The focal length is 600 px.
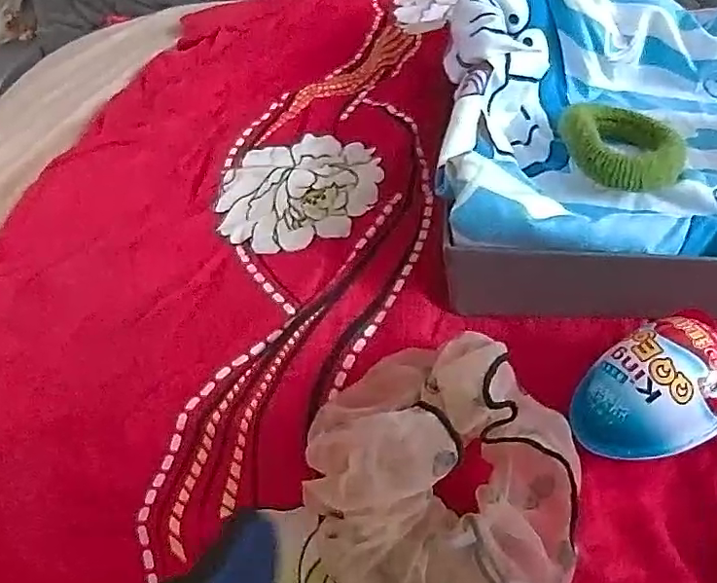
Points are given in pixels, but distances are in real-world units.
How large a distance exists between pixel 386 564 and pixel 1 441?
17.4 centimetres

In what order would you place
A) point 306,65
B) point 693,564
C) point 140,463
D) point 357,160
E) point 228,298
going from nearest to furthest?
1. point 693,564
2. point 140,463
3. point 228,298
4. point 357,160
5. point 306,65

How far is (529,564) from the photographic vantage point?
16.1 centimetres

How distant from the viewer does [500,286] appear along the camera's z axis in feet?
0.784

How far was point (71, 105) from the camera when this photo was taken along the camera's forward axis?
1.428 ft

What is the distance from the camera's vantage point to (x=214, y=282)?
0.889 ft

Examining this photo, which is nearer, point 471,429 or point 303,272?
point 471,429

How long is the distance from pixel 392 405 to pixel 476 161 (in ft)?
0.332

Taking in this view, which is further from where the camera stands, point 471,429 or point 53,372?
point 53,372

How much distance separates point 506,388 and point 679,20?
31.4 centimetres

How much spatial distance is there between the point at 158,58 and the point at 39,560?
1.248 ft

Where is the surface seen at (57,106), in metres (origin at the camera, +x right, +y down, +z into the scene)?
(-0.259, -0.154, 0.443)

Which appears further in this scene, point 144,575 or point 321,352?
point 321,352

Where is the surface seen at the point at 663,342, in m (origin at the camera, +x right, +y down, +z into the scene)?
(0.103, 0.016, 0.186)

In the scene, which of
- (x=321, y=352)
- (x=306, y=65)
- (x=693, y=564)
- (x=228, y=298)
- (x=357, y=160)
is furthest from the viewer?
(x=306, y=65)

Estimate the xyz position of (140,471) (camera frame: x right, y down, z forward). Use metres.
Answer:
(-0.085, 0.064, 0.209)

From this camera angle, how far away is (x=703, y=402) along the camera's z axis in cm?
17.5

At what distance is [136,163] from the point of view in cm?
33.0

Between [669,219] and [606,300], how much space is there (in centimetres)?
4.4

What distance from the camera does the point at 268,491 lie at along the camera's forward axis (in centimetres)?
20.4

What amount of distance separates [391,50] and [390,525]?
34.9 centimetres

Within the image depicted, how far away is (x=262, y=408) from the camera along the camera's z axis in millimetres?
223

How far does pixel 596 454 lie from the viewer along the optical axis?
0.199 metres
